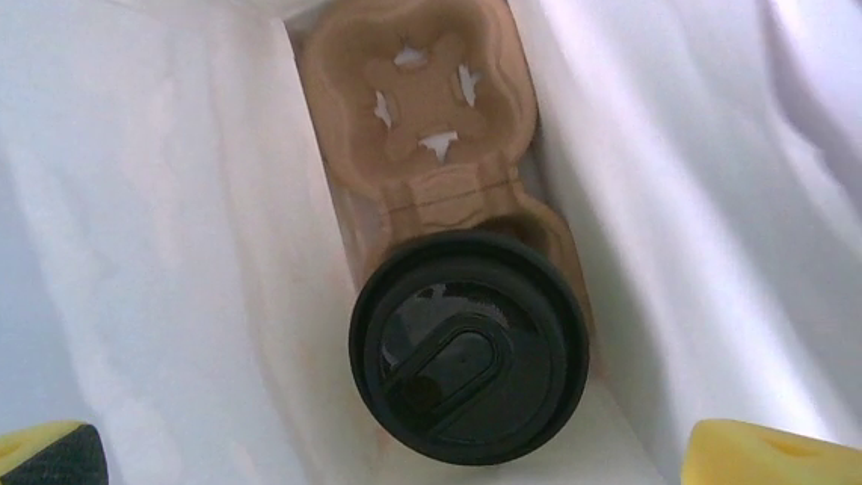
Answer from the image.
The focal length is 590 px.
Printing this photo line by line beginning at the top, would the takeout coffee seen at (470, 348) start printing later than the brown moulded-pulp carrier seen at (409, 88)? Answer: yes
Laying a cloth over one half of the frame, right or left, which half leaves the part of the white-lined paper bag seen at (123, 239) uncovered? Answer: right
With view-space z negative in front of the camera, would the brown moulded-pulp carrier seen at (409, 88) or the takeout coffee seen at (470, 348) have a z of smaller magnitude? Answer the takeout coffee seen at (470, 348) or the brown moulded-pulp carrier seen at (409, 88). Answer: the takeout coffee
